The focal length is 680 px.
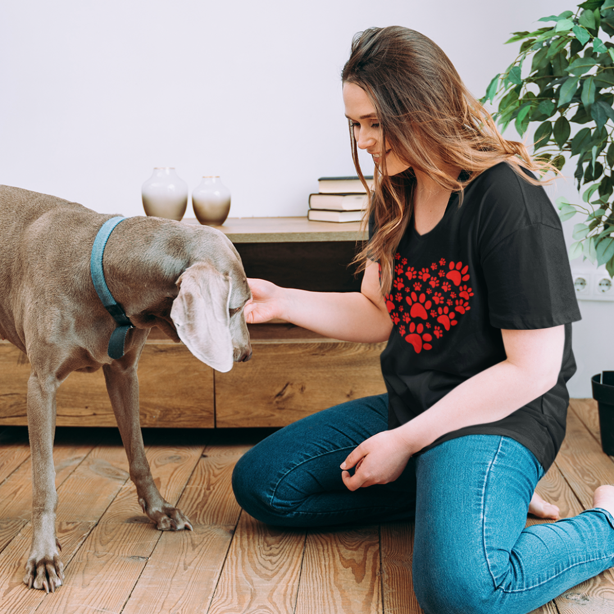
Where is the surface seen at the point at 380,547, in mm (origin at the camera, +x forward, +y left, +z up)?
(1443, -155, -510)

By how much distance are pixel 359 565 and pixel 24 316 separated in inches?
32.5

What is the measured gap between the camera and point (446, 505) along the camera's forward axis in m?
1.17

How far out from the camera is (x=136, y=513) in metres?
1.61

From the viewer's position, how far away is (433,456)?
1254 mm

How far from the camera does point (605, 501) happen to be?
4.35 ft

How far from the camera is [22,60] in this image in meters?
2.29

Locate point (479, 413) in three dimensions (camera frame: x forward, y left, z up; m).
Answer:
(1.23, -0.31, -0.19)

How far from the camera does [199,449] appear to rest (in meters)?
2.05

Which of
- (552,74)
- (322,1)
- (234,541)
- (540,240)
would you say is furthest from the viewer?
(322,1)

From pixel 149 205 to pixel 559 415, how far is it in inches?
50.9

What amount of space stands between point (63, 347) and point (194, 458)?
795mm

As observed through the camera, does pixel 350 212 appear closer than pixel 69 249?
No

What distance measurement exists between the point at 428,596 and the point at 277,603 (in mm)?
280

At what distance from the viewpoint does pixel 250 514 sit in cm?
155

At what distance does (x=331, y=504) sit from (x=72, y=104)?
1.64 metres

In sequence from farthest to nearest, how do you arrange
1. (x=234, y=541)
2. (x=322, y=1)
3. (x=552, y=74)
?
(x=322, y=1) > (x=552, y=74) > (x=234, y=541)

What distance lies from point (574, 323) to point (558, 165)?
0.65 metres

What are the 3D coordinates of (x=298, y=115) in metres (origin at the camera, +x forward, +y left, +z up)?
(2.30, 0.03, 0.65)

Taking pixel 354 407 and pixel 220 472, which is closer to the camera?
pixel 354 407

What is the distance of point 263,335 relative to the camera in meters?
2.02

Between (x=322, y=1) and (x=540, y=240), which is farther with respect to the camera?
(x=322, y=1)

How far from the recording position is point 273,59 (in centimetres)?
227
